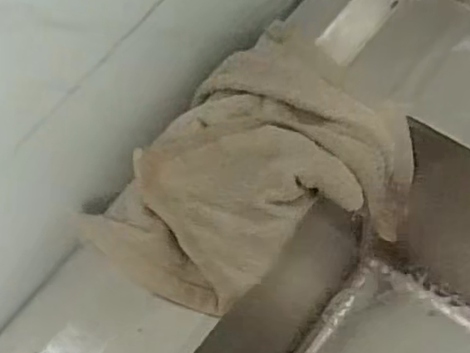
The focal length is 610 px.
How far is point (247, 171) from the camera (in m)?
0.39
